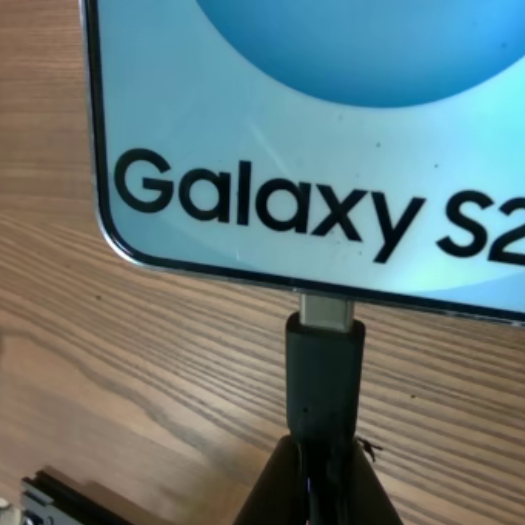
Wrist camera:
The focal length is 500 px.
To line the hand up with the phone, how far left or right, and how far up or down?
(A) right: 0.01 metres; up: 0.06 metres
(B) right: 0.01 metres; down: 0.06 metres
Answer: A
